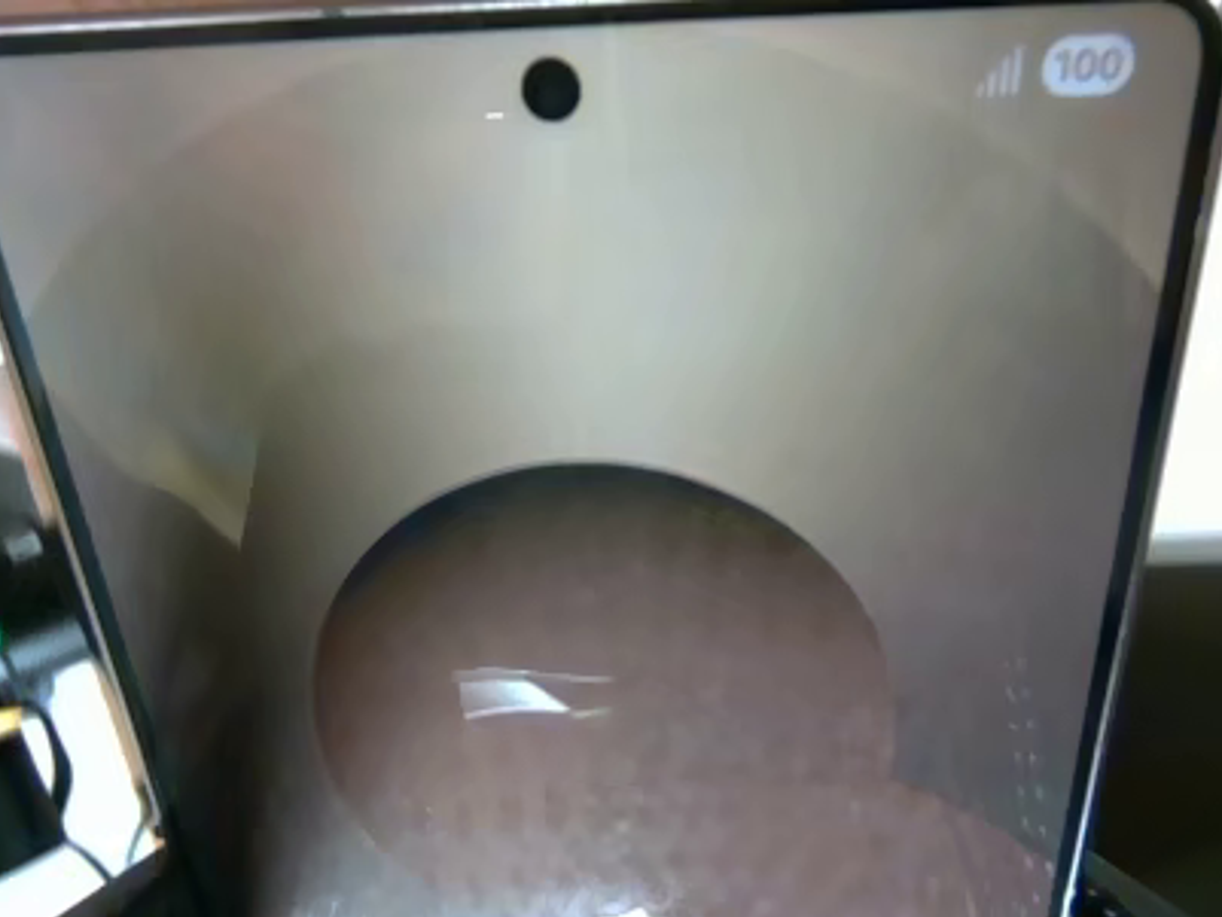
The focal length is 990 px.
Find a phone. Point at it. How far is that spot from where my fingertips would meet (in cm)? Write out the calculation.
Where the fingertips would meet: pixel (641, 900), depth ≈ 9.5 cm
Phone: pixel (598, 336), depth ≈ 7.0 cm
Ahead = object depth − fingertip depth = 7.0 − 9.5 = -2.5 cm
Right of the fingertips ≈ -0.3 cm
Down from the fingertips ≈ -4.9 cm
Distance = √(ahead² + right² + down²) = √((-2.5)² + (-0.3)² + (-4.9)²) = 5.5 cm
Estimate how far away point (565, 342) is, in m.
0.070
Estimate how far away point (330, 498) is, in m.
0.076
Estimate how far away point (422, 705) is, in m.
0.083
